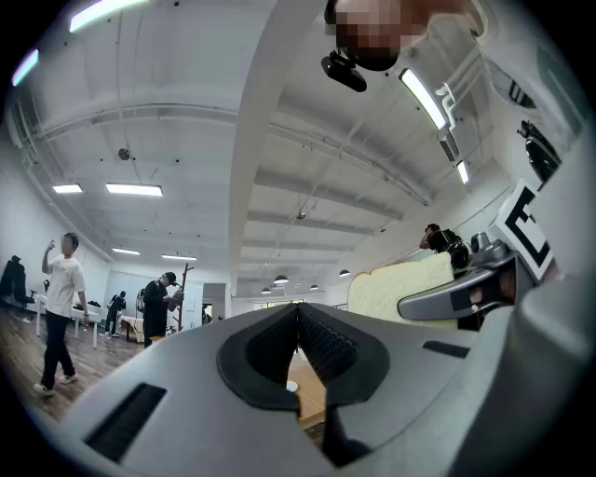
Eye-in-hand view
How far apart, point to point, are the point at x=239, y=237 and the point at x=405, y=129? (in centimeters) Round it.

about 361 centimeters

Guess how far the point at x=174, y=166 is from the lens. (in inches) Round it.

about 86 inches

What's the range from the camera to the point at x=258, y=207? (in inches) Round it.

about 153 inches

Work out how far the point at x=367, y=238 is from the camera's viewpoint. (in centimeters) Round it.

about 675 centimeters

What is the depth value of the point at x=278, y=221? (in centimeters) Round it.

about 440 centimeters

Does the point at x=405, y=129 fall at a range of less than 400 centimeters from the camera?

yes

